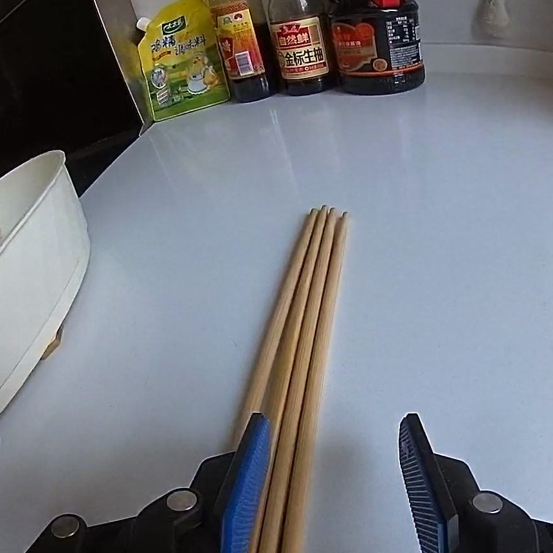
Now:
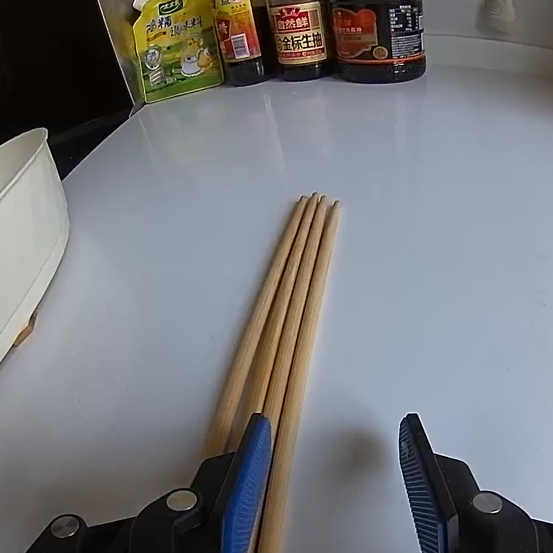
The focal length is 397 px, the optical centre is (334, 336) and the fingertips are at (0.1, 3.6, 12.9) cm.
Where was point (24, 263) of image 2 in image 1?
[50, 279]
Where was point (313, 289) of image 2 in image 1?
[326, 295]
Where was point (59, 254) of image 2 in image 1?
[82, 270]
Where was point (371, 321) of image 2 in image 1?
[381, 326]
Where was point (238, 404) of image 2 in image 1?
[260, 408]
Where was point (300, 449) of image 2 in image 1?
[318, 450]
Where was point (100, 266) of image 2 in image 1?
[122, 280]
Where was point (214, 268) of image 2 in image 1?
[233, 279]
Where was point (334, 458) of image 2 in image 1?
[347, 459]
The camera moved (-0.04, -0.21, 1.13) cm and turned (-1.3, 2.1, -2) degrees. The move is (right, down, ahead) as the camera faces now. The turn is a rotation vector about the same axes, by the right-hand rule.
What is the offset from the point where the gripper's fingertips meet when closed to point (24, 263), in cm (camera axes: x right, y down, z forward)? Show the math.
Same point in image 1: (50, 279)
Lens distortion: too large to triangulate
Depth by eye ≈ 17.2 cm
Right of the camera ≈ -17.7 cm
Down from the camera ≈ -4.2 cm
From the fingertips = (right, down, depth) − fingertips = (-17.7, -4.2, 17.2) − (0.1, 3.6, 12.9) = (-17.8, -7.8, 4.3) cm
Is that point where the fingertips would close? no
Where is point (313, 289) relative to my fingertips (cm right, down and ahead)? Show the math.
Same point in image 1: (326, 295)
Lens distortion: small
Without the rotation = (326, 295) rotated by (1.3, -2.1, 2) degrees = (313, 285)
Disparity in y = 285 − 289 = -4 px, too small to triangulate
Depth by eye ≈ 17.5 cm
Right of the camera = (x − centre x) × depth / focal length = (313 − 334) × 17.5 / 397 = -0.9 cm
Down from the camera = (y − centre y) × depth / focal length = (289 − 336) × 17.5 / 397 = -2.1 cm
From the fingertips = (right, down, depth) − fingertips = (-0.9, -2.1, 17.5) − (0.1, 3.6, 12.9) = (-1.0, -5.7, 4.6) cm
Is that point where the fingertips would close? no
